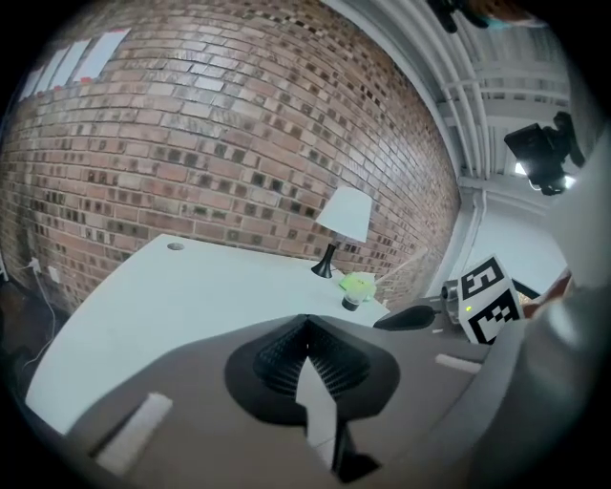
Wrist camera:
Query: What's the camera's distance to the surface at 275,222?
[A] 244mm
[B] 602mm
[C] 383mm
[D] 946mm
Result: [B] 602mm
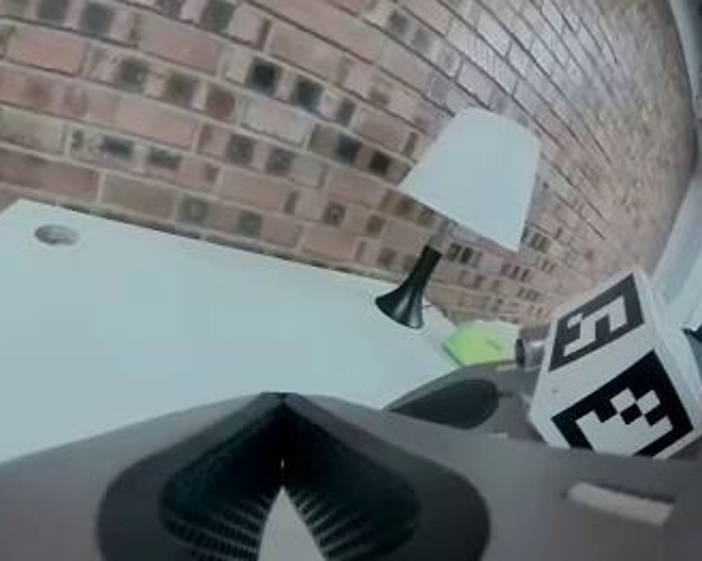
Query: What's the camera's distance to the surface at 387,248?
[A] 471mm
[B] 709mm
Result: [B] 709mm
